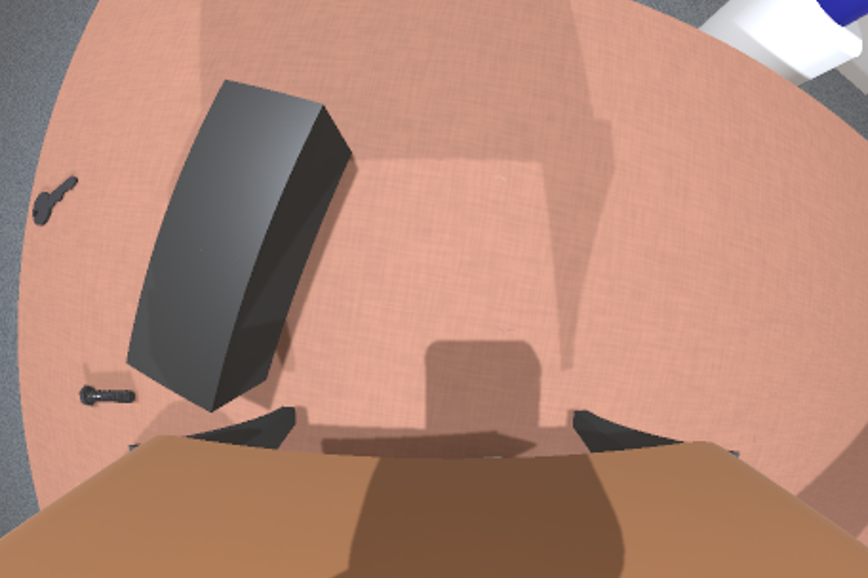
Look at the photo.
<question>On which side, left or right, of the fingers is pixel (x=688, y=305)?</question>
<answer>right</answer>
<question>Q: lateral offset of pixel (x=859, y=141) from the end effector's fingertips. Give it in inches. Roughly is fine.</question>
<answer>11 to the right</answer>
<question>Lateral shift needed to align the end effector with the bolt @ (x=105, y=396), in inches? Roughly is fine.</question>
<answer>6 to the left</answer>
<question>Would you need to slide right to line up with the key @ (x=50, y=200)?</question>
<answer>Nope</answer>
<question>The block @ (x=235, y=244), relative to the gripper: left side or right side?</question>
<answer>left</answer>
